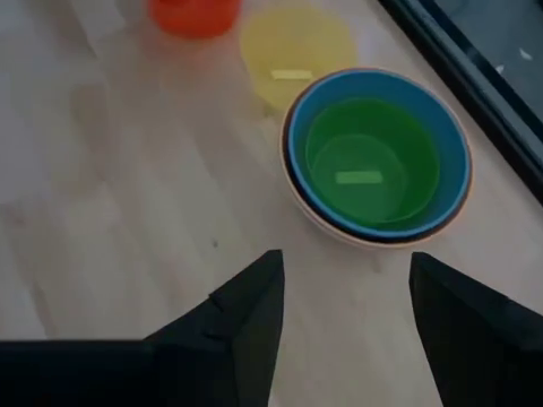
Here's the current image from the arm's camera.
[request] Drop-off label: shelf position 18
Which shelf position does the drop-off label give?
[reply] The label gives shelf position 18.
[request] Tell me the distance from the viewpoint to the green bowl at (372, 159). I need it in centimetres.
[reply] Looks like 35.4 cm.
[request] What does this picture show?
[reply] A dark gripper is above a pale wooden surface with a stack of nested round containers, including a green one inside a blue one, and yellow and red items near the top edge.
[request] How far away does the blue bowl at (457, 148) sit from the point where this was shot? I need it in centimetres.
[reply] About 29.6 cm from the camera.
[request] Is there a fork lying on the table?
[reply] No.
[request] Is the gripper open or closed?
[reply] It is open.
